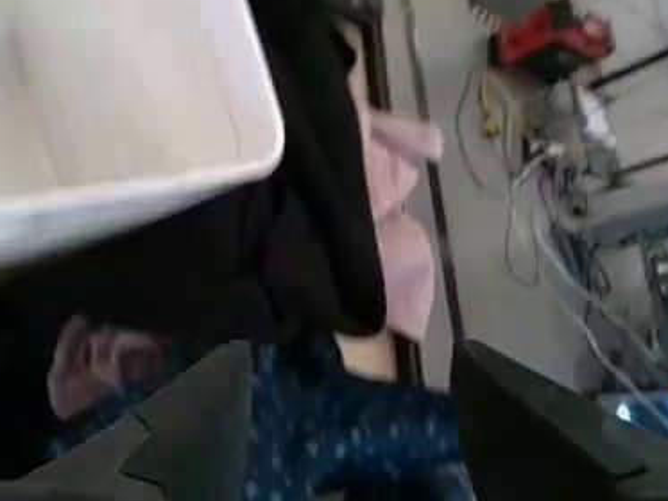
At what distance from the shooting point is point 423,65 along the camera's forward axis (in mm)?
2426

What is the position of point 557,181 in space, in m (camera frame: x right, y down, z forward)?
(1.109, -0.342, 2.983)

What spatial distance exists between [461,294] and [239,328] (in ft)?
6.517

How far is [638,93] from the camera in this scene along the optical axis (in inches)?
126.41

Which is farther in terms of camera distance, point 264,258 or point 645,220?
point 645,220

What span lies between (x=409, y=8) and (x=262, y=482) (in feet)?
8.334

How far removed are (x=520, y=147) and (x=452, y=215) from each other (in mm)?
765

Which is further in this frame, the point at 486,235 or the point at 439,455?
the point at 486,235

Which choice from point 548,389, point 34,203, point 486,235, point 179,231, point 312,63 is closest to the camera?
point 548,389

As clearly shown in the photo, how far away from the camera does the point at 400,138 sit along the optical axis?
24.12 inches

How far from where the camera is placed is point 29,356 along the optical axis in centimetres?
28.4

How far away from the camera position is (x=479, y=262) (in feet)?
7.620

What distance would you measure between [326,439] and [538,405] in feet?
0.550

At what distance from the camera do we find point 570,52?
277.1 centimetres

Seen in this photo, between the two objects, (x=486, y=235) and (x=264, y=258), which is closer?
(x=264, y=258)

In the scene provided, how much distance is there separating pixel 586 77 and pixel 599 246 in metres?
0.909

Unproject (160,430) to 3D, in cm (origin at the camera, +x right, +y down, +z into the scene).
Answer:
(-2.1, 2.2, 6.8)

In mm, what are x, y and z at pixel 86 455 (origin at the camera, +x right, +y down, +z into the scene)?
(-27, 23, 61)

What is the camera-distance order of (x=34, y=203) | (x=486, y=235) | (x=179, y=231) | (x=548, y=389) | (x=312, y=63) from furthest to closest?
1. (x=486, y=235)
2. (x=312, y=63)
3. (x=179, y=231)
4. (x=34, y=203)
5. (x=548, y=389)

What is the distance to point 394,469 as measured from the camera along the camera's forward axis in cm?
28.4

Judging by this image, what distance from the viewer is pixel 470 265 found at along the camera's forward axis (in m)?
2.279

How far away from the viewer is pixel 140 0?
0.976 ft

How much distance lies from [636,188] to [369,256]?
10.277 ft
